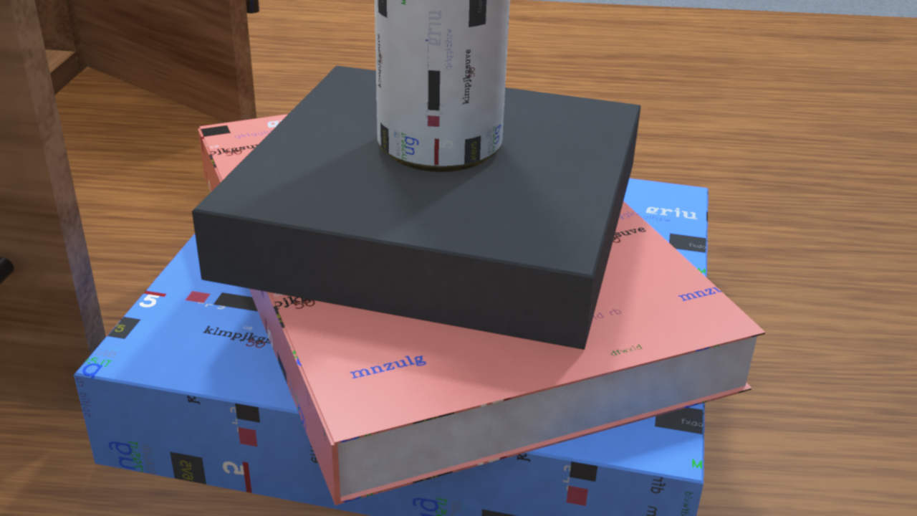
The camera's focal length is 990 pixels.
Prompt: From this vantage point, how far off is the box at (425, 227)?
1) 368 mm
2) 656 mm
Response: 1

Prompt: From this vantage point, how far off is the point at (753, 383)?
1) 745 mm
2) 470 mm
Response: 2

Prompt: From this vantage point, how far off is the point at (664, 226)?
1) 342 mm
2) 710 mm
3) 493 mm
Response: 3

Prompt: From this vantage point, how far off is the point at (246, 138)?
1) 243 mm
2) 499 mm
3) 118 mm
4) 58 mm
Response: 2

Prompt: From this vantage point, how far off is the point at (400, 466)?
1) 1008 mm
2) 339 mm
3) 701 mm
4) 488 mm
Response: 2

Prompt: From this vantage point, how far off is the point at (617, 220)?
1) 922 mm
2) 93 mm
3) 429 mm
4) 199 mm
Response: 3

